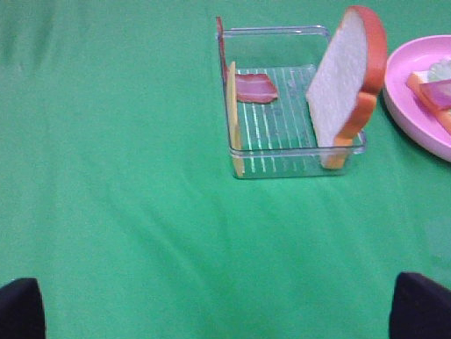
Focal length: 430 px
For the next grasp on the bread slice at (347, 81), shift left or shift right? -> To reach the bread slice at (347, 81), the hand has to go right.
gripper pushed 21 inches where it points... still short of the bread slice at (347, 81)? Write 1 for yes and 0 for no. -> 0
